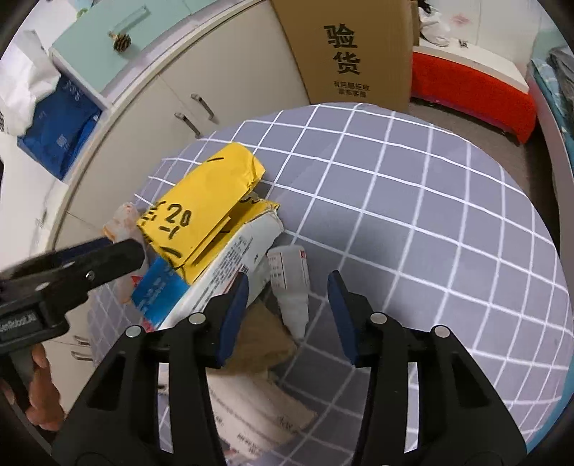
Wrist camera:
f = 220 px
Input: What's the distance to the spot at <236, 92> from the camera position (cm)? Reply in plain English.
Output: Looking through the camera, the spot at <236, 92> is about 60.1 centimetres away.
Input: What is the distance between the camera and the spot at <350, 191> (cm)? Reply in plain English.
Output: In camera coordinates, the spot at <350, 191> has a depth of 15.9 centimetres.
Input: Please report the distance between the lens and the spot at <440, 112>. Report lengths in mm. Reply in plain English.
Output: Along the camera's viewing axis, the spot at <440, 112> is 912 millimetres out.
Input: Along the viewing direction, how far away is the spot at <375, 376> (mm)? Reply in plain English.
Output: From the viewpoint of this photo, the spot at <375, 376> is 49 millimetres away.
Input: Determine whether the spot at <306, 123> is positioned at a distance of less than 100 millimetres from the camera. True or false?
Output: False.
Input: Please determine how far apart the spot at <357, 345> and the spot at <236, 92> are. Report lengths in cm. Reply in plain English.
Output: The actual distance between the spot at <357, 345> and the spot at <236, 92> is close to 72.3 centimetres.
